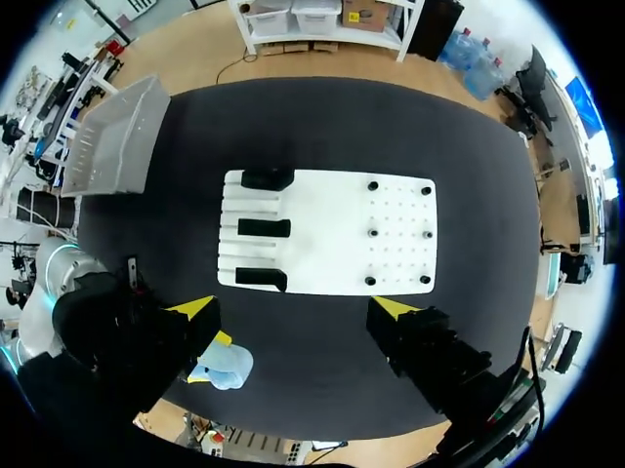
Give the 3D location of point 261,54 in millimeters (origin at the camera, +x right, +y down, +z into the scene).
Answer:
(-302, -1347, 1156)

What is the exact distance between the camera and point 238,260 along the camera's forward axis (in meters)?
0.259

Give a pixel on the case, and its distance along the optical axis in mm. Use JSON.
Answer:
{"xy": [226, 368], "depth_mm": 96}

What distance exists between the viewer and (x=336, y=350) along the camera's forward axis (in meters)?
0.246

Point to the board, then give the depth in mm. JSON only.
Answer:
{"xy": [333, 234], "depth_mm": 252}

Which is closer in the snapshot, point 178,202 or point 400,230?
point 400,230

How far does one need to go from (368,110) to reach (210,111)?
0.865 feet

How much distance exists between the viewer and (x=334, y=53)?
3.633 feet

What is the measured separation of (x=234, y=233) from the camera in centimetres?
26.2

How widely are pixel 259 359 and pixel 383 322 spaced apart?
0.807 feet

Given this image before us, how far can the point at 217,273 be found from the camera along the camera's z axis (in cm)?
26.8

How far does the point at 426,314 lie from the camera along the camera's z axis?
0.071m

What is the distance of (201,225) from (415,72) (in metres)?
1.734

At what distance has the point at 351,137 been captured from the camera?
0.267 metres

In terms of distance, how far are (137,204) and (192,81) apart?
5.195 feet

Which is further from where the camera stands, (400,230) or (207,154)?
(207,154)

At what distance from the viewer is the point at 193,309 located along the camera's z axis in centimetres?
8.1

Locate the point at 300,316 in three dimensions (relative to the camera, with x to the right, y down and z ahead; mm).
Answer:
(0, 117, 253)

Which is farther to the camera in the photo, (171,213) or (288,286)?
(171,213)
